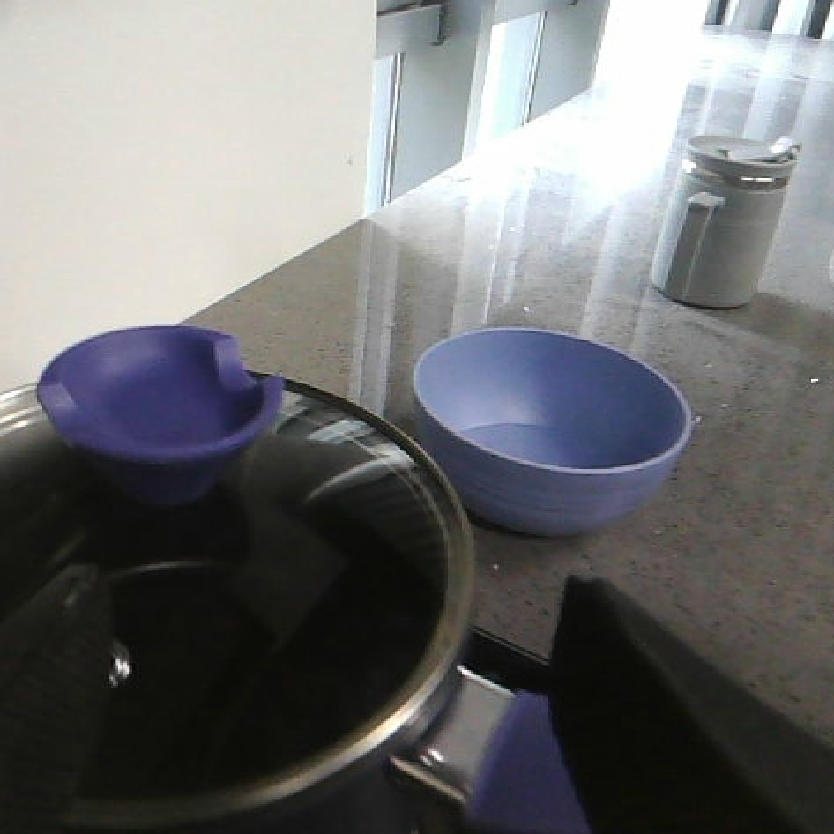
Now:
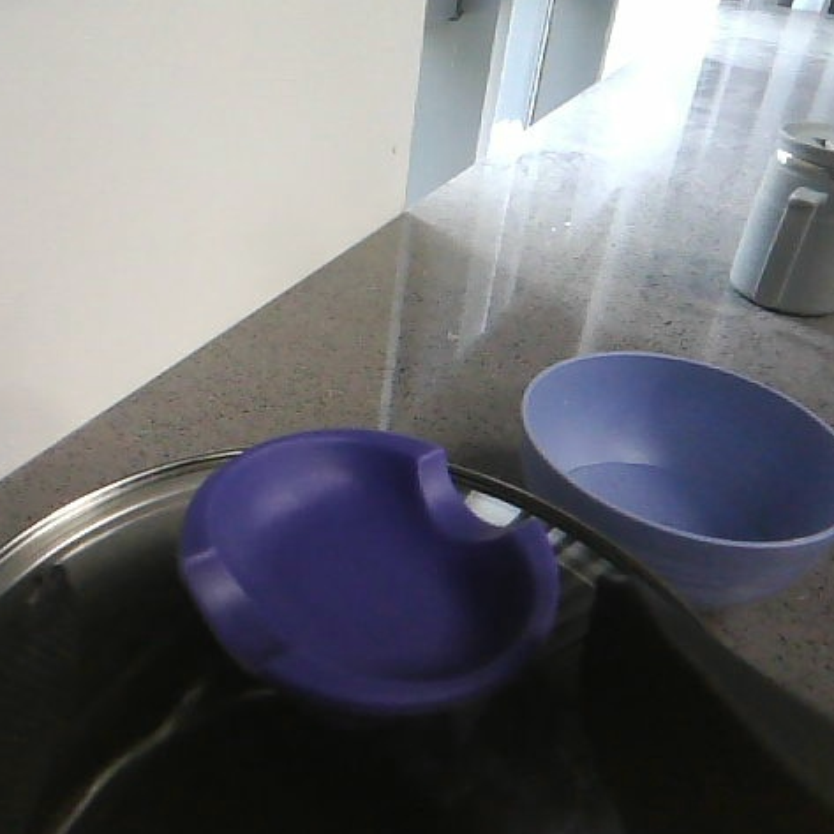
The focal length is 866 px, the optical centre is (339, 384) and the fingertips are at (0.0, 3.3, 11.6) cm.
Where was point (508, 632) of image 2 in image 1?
[240, 427]
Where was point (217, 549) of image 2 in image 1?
[63, 384]
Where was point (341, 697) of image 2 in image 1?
[115, 445]
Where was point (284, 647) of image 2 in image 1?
[91, 428]
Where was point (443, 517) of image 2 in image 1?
[226, 377]
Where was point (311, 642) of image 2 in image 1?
[110, 427]
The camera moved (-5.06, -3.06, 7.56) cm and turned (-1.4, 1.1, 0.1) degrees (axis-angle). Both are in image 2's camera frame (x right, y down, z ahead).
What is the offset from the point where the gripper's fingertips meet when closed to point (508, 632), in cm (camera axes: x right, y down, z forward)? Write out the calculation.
In image 1: (240, 427)
Lens distortion: small
With the camera's turn undone = (240, 427) rotated by (1.4, -1.1, -0.1) degrees = (223, 406)
Shift in x = 223 - 508 = -285 px
Pixels from centre = 223 - 339 = -116 px
Depth = (focal length · move right - pixels from centre · move ahead) / shift = (866 · (-5.06) - (-116) · 7.56) / (-285) = (-4381.96 - (-876.96)) / (-285) = -3505 / (-285) = 12.3 cm
Right of the camera = (x - centre x) · depth / focal length = (508 - 339) · 12.3 / 866 = 2.4 cm
Down from the camera = (y - centre y) · depth / focal length = (632 - 384) · 12.3 / 866 = 3.5 cm
Offset = (right, down, depth) - fingertips = (2.4, 3.5, 12.3) - (0.0, 3.3, 11.6) = (2.4, 0.2, 0.7) cm
Between the fingers? maybe
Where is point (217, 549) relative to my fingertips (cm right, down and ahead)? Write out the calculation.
In image 1: (63, 384)
Lens distortion: small
With the camera's turn undone = (63, 384) rotated by (1.4, -1.1, -0.1) degrees = (44, 363)
Shift in y = 363 - 549 = -186 px
Pixels from centre = 363 - 384 = -21 px
Depth = (focal length · move down - pixels from centre · move ahead) / shift = (866 · (-3.06) - (-21) · 7.56) / (-186) = (-2649.96 - (-158.76)) / (-186) = -2491.2 / (-186) = 13.4 cm
Right of the camera = (x - centre x) · depth / focal length = (217 - 339) · 13.4 / 866 = -1.9 cm
Down from the camera = (y - centre y) · depth / focal length = (549 - 384) · 13.4 / 866 = 2.6 cm
Offset = (right, down, depth) - fingertips = (-1.9, 2.6, 13.4) - (0.0, 3.3, 11.6) = (-1.9, -0.7, 1.8) cm
Between the fingers? no
